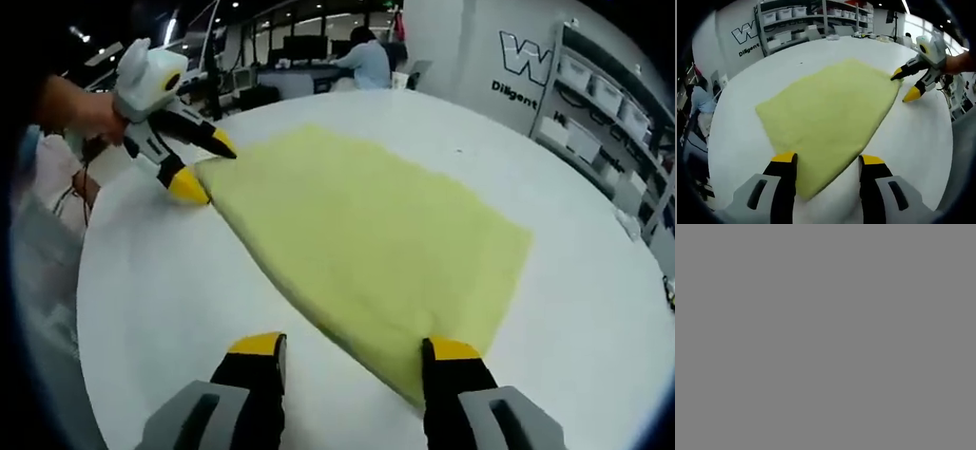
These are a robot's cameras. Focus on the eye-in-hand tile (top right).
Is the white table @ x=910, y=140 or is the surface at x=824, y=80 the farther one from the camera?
the surface at x=824, y=80
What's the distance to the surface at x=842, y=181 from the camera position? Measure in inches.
4.0 in
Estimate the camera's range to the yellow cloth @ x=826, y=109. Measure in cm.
17.2 cm
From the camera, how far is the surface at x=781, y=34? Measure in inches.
56.0 in
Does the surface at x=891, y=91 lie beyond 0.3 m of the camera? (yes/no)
no
